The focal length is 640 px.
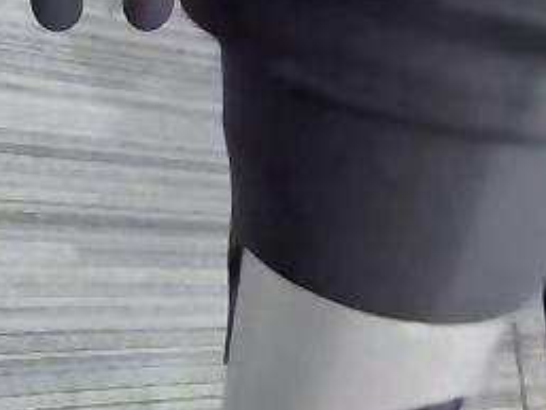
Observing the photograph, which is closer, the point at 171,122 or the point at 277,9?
the point at 277,9

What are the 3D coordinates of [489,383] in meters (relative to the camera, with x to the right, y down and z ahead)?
(0.298, 0.243, 1.007)

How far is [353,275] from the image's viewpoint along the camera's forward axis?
0.065 meters

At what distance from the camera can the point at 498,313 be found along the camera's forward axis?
0.223 feet

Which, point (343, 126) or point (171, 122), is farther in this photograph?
point (171, 122)

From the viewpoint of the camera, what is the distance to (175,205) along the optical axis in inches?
28.32

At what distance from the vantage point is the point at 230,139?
2.76 inches

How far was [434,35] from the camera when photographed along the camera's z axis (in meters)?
0.052

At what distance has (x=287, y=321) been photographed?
0.071 metres

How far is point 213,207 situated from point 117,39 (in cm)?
22.3

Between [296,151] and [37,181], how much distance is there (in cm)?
61.4

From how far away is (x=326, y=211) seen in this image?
0.064 meters

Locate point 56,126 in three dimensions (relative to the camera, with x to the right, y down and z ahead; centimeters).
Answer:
(-22.5, -8.1, 64.1)

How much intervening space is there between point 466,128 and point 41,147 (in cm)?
63.2

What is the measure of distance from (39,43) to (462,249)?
25.75 inches

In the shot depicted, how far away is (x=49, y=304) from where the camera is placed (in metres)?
0.630

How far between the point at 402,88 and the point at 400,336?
0.083 ft

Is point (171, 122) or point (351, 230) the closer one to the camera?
point (351, 230)

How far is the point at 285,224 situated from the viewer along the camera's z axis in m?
0.067

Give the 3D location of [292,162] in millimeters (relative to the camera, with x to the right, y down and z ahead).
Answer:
(2, -4, 63)

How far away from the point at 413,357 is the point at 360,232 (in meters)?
0.014
